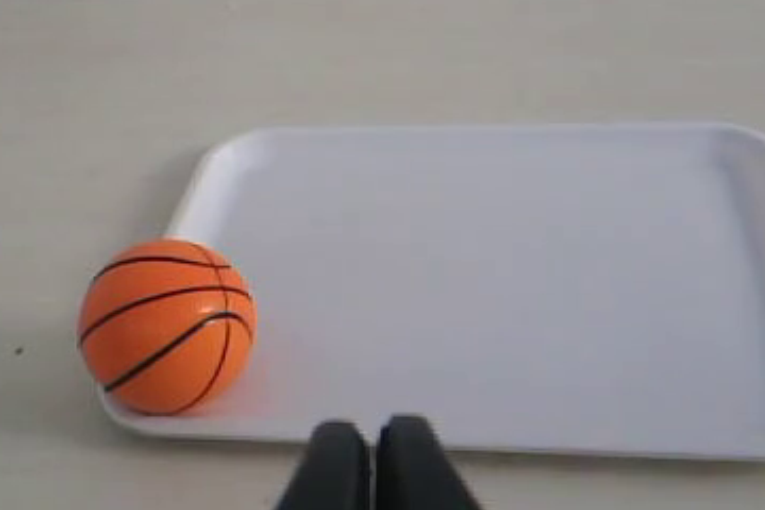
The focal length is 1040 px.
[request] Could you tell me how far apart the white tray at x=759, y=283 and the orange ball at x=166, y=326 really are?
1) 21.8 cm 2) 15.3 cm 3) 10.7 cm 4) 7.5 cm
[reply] 1
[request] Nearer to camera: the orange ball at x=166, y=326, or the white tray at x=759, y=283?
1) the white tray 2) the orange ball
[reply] 2
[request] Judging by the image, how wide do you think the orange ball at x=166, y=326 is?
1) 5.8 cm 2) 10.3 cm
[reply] 1
